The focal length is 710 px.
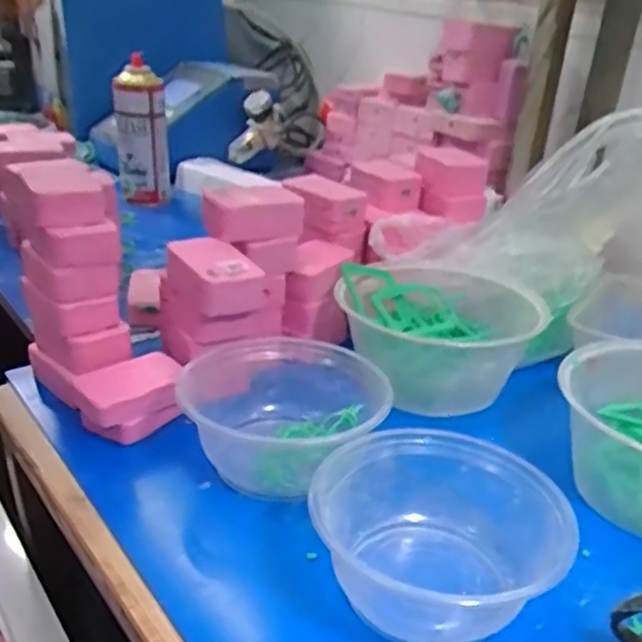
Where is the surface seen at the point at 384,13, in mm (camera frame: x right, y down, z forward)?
(97, -451, 1111)

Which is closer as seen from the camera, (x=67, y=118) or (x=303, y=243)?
(x=303, y=243)

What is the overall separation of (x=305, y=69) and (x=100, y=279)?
922 mm

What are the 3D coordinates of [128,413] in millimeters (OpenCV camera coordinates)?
(-129, 64, 479)

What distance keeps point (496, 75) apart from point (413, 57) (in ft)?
0.787

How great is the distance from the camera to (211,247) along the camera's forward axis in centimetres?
53.0

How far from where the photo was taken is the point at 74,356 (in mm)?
510

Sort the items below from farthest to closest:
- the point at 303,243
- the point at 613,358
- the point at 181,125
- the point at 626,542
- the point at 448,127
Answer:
the point at 181,125, the point at 448,127, the point at 303,243, the point at 613,358, the point at 626,542

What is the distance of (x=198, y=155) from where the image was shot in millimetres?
1105

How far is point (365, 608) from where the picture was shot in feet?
1.150

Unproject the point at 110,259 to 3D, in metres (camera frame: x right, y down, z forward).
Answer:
(-0.145, -0.040, 0.508)

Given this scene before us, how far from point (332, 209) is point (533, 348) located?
0.211 m

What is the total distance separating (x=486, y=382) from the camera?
21.31 inches

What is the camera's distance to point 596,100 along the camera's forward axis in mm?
823

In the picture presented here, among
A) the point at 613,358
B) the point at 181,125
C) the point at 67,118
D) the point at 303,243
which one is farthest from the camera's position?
the point at 67,118

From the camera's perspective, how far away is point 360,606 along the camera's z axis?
35.2cm

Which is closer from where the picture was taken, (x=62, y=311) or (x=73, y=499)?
(x=73, y=499)

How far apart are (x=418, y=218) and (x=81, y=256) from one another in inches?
12.17

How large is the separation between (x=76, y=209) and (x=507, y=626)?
14.60 inches

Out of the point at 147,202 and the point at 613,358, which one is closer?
the point at 613,358

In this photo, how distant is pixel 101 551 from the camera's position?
39.5cm

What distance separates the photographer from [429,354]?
1.814ft

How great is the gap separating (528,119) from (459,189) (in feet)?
0.794
